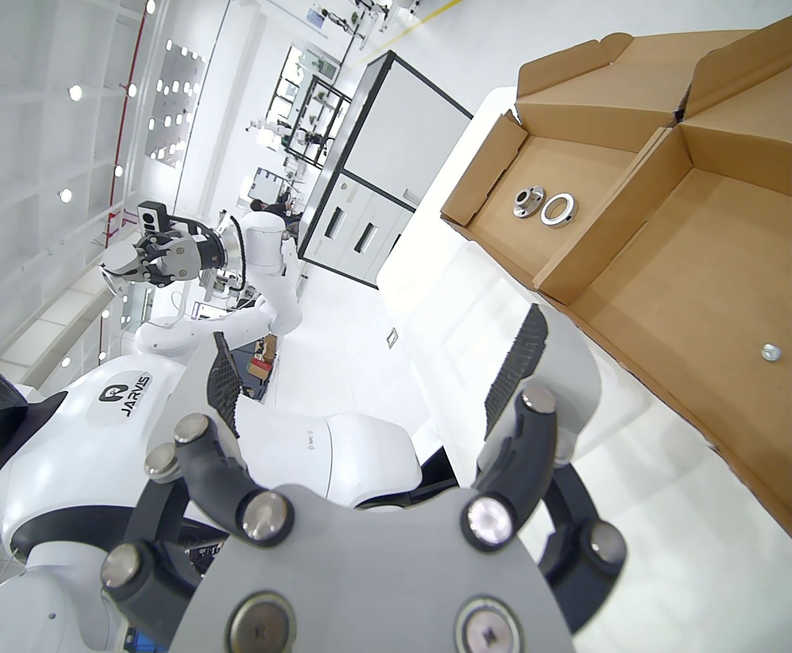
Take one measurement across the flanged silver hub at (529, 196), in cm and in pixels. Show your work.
Physical span ≈ 5.7 cm
Edges: (517, 216), (537, 186)
Span in the image = sqrt((537 - 517)^2 + (216 - 186)^2) = 36 px
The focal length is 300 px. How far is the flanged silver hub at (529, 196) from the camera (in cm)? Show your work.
Depth = focal length * physical span / span in the image = 300 * 5.7 / 36 = 47.5 cm
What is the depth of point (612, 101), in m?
0.342
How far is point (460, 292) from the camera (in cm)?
58.1
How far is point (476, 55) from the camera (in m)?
2.407
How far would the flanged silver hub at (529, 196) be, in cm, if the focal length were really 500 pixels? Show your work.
Depth = focal length * physical span / span in the image = 500 * 5.7 / 36 = 79.2 cm
